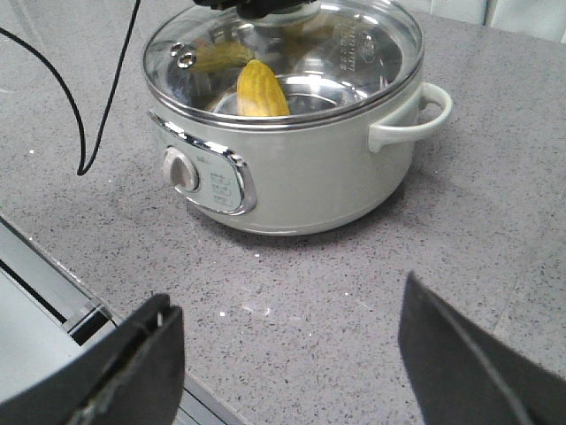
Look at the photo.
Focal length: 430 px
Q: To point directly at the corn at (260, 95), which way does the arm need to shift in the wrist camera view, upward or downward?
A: Looks like up.
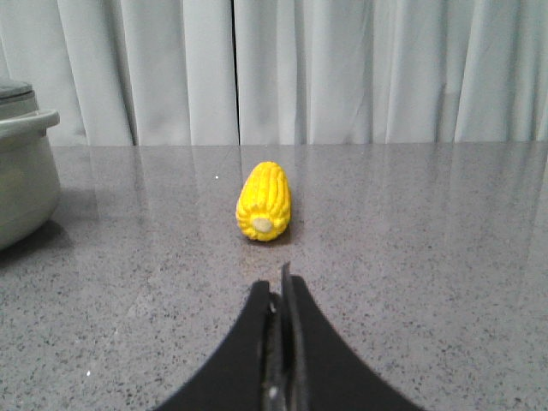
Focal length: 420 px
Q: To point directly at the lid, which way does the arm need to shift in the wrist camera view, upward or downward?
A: Looks like up.
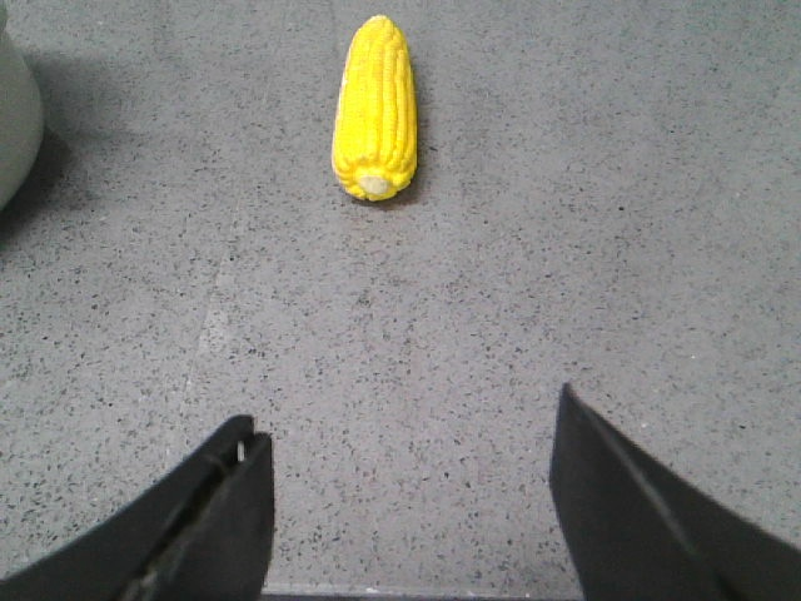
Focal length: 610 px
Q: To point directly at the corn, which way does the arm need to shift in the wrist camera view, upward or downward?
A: Looks like up.
